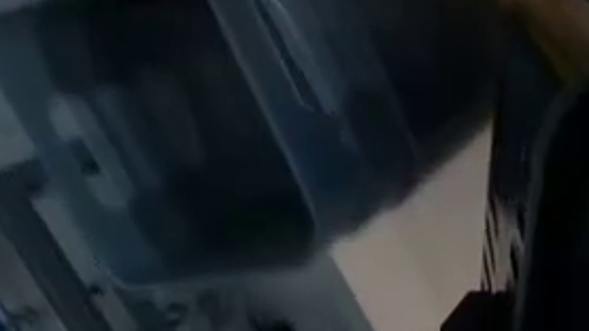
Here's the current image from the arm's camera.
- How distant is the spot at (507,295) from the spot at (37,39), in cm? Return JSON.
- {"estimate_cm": 31.5}
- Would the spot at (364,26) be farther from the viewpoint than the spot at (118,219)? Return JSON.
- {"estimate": false}
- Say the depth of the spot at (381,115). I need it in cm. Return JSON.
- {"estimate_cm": 22.8}
